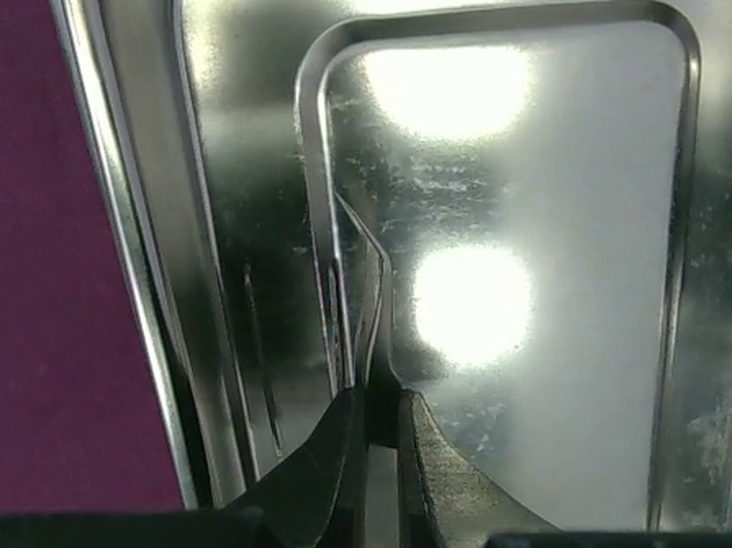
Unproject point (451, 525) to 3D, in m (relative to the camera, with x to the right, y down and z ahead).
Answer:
(0.010, 0.029, 0.071)

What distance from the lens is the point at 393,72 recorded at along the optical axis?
147mm

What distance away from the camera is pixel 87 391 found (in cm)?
16.1

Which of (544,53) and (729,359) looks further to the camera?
(729,359)

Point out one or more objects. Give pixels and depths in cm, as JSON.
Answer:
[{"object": "slim steel instrument", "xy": [375, 334], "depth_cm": 15.4}]

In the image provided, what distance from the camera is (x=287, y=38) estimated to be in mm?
141

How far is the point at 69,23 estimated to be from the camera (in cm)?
13.5

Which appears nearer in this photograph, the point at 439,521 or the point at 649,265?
the point at 439,521

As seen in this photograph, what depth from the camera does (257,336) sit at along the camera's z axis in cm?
15.9

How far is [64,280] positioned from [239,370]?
46 millimetres

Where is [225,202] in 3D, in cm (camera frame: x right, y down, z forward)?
(-3.2, -1.6, 14.9)

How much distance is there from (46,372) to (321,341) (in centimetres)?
6.8

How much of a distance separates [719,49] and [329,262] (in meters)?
0.105

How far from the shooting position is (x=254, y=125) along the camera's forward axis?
0.145 m

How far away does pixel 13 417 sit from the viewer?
16.1 cm

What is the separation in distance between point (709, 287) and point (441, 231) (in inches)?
2.94

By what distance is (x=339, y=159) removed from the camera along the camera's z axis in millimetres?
150

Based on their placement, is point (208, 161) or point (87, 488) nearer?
point (208, 161)
